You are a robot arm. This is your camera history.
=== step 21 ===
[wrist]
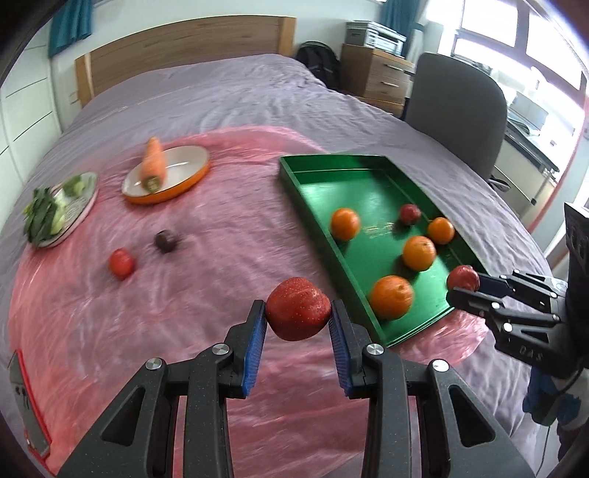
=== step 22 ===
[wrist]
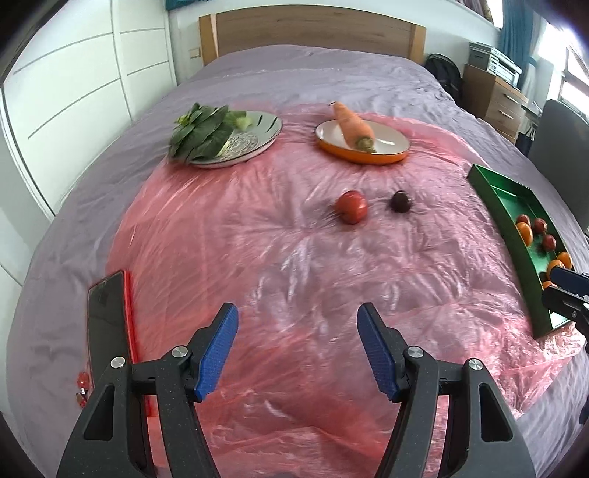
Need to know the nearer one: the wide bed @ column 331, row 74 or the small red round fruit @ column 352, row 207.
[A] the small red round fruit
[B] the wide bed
A
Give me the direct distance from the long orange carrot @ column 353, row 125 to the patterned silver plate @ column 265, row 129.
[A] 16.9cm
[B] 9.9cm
A
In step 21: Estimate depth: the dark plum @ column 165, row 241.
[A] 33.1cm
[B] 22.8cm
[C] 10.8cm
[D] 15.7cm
B
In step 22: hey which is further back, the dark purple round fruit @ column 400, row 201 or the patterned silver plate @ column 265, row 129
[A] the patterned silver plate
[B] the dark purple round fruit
A
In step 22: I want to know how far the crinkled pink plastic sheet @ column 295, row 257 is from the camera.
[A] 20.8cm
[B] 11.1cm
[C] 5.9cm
A
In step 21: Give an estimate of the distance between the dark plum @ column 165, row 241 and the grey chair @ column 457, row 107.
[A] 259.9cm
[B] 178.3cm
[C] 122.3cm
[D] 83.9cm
D
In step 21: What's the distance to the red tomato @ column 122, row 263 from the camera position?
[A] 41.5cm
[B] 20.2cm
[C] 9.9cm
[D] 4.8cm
B
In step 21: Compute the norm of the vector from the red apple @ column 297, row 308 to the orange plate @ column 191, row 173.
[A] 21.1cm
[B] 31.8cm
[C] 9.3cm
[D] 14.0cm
B
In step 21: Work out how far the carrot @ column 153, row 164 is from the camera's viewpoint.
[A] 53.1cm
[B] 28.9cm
B
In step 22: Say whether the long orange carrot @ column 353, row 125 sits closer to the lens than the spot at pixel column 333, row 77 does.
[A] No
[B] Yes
B
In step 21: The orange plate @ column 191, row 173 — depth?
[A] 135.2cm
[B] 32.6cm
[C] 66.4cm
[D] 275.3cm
B
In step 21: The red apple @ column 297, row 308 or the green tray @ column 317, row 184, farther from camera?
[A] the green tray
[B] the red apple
A
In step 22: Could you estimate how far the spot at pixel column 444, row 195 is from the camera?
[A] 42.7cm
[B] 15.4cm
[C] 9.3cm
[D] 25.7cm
D
